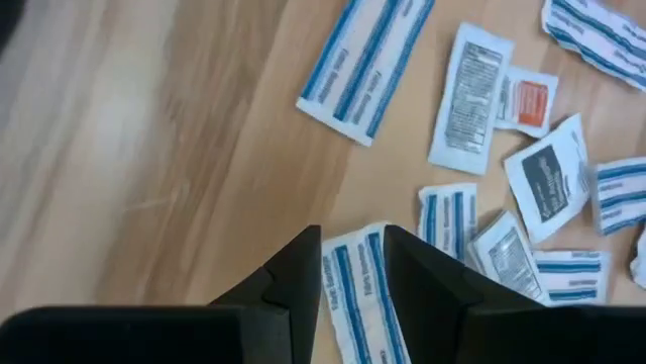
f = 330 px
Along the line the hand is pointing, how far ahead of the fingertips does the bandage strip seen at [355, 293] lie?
1.9 centimeters along the approach axis.
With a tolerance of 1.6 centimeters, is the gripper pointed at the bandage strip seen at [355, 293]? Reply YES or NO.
NO
